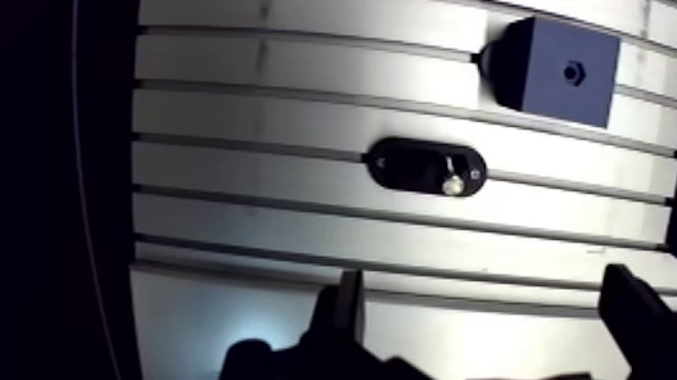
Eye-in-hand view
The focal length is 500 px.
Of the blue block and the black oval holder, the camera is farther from the black oval holder.
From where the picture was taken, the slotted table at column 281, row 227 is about 44.4 centimetres away.
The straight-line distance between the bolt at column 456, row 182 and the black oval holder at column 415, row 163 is 4.6 centimetres.
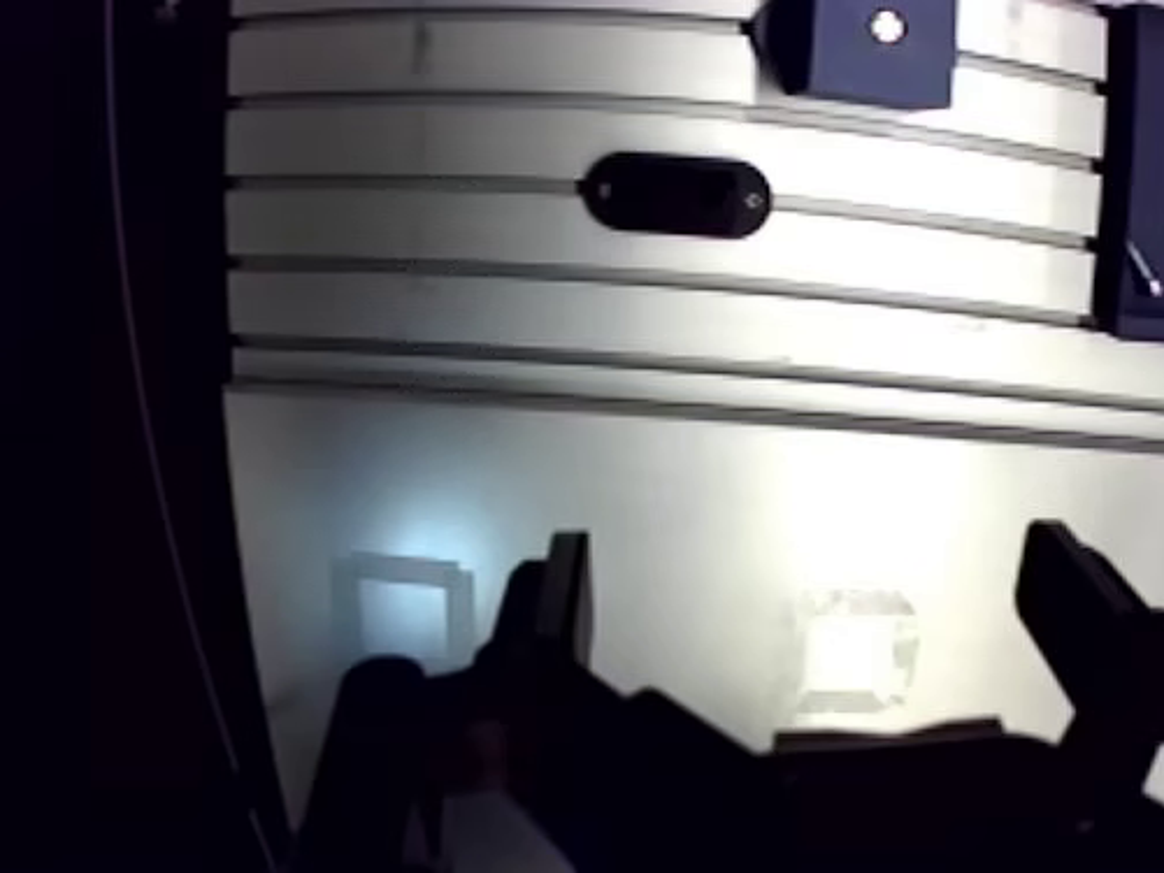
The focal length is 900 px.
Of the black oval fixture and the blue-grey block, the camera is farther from the black oval fixture.
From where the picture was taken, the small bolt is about 48.4 centimetres away.
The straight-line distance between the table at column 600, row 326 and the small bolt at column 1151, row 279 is 34.3 centimetres.
